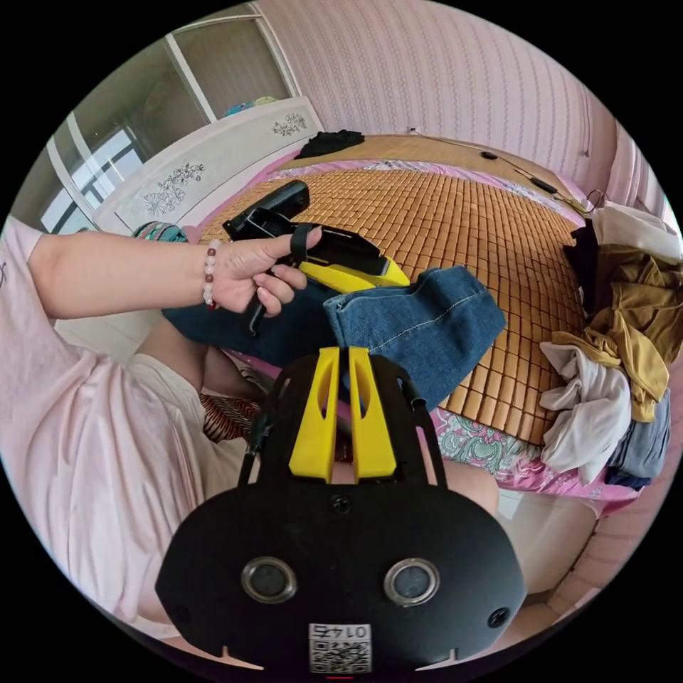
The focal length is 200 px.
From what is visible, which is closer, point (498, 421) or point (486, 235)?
point (498, 421)

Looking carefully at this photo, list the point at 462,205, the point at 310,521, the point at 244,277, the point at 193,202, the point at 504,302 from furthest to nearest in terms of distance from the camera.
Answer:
1. the point at 193,202
2. the point at 462,205
3. the point at 504,302
4. the point at 244,277
5. the point at 310,521

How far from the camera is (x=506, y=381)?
24.8cm

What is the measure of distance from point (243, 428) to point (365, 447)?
0.374m

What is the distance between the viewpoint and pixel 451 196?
46.6 centimetres

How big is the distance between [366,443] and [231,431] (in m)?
0.379

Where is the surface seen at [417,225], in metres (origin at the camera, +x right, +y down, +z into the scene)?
(0.187, -0.308, 0.428)

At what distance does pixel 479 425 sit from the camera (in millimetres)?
239

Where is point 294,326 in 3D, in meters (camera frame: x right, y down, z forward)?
(-0.084, -0.038, 0.343)

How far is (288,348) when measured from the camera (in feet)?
1.102

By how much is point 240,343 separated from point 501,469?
1.690 feet

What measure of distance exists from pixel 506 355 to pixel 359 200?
1.954 ft

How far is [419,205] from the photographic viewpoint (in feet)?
1.535

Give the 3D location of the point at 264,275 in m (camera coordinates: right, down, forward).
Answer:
(-0.086, -0.079, 0.200)

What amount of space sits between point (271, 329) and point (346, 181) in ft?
2.313

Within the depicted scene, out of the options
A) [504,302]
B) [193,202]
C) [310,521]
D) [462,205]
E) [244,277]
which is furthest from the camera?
[193,202]

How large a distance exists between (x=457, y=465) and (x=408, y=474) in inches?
10.27

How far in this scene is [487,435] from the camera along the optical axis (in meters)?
0.232

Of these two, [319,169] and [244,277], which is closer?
[244,277]

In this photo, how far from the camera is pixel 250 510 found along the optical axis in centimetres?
4.0

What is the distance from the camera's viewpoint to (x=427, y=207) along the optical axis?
0.458m

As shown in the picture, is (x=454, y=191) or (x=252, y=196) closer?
(x=454, y=191)

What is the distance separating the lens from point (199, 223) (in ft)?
2.878
